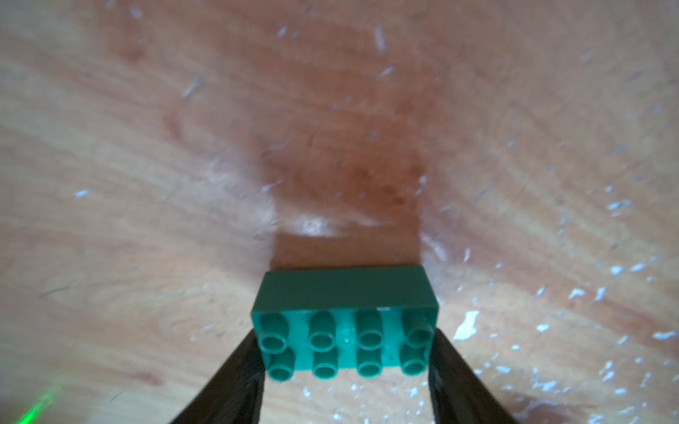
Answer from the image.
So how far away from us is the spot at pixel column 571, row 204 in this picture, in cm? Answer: 8.6cm.
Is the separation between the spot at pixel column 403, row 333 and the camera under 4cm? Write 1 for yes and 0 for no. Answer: 0
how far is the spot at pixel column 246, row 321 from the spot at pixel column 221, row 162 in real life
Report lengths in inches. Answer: Around 2.9in, point to point.
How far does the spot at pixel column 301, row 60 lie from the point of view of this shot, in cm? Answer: Close to 6.6cm.
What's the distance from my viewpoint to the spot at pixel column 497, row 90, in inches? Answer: It's about 2.7in away.
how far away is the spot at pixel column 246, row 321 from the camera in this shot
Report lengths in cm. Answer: About 11.3cm.
